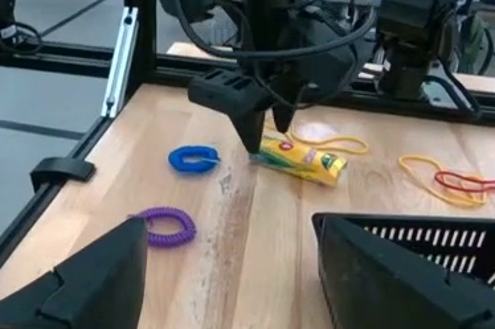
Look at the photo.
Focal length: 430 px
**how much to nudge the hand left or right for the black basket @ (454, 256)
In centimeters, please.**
Approximately 19.1 centimeters right.

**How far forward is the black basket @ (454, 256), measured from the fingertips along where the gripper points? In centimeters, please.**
Roughly 18.5 centimeters.

